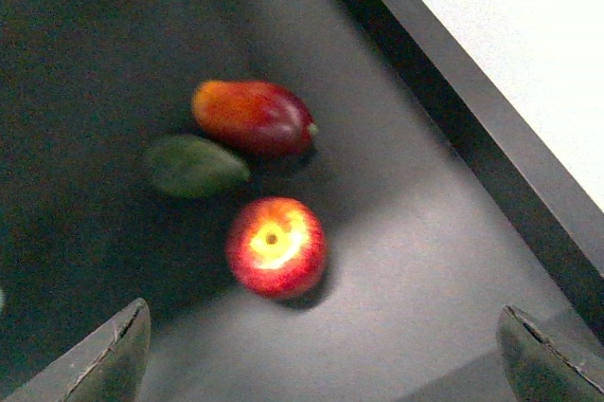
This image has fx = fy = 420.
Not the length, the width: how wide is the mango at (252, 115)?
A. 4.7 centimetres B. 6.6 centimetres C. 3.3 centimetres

B

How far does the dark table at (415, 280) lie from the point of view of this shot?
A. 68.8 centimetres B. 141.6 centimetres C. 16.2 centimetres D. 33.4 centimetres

D

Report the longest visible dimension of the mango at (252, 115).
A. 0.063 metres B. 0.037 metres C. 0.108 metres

C

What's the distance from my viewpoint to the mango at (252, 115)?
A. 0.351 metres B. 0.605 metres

A

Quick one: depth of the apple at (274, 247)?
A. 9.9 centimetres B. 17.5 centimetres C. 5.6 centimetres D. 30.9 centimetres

D

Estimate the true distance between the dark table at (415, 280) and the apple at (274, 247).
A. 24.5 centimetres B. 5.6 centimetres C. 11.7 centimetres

C

